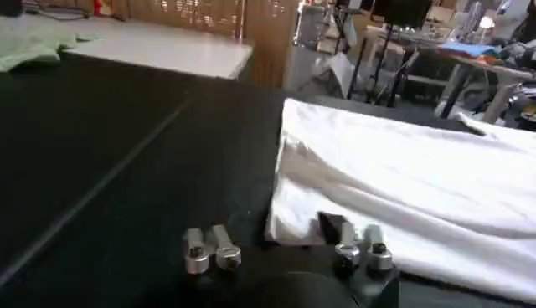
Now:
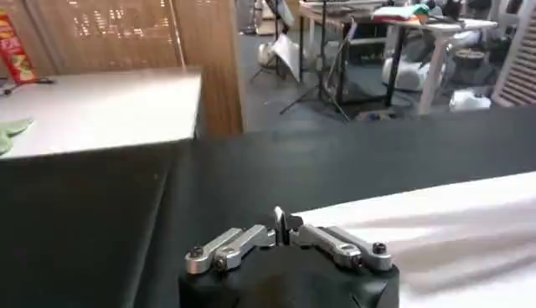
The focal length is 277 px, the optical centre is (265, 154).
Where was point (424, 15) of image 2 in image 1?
[493, 57]
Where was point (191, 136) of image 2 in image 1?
[231, 78]
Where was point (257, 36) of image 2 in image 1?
[316, 51]
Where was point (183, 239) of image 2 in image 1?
[196, 133]
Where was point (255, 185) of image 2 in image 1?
[275, 119]
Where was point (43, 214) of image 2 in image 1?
[85, 89]
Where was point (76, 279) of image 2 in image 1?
[96, 130]
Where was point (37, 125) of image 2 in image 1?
[101, 41]
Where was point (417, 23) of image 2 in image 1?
[483, 63]
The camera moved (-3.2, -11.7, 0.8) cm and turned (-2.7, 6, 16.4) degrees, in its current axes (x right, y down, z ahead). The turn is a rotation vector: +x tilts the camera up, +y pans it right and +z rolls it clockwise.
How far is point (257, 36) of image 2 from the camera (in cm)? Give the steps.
In image 1: (316, 51)
Lens distortion: small
Corrected for the turn = (316, 51) rotated by (2.7, -6, -16.4) degrees = (254, 31)
Disparity in y = 31 − 36 = -5 px, too small to triangulate
Depth by eye ≈ 585.3 cm
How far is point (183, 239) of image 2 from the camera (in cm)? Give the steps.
In image 1: (196, 133)
Lens distortion: small
Corrected for the turn = (196, 133) rotated by (2.7, -6, -16.4) degrees = (159, 144)
Disparity in y = 144 − 239 = -95 px
Pixels from centre = 144 − 154 = -10 px
Depth = (focal length × move down − pixels from centre × move ahead) / disparity = (277 × (-11.7) − (-10) × 0.8) / (-95) = (-3240.9 − (-8)) / (-95) = -3232.9 / (-95) = 34.0 cm
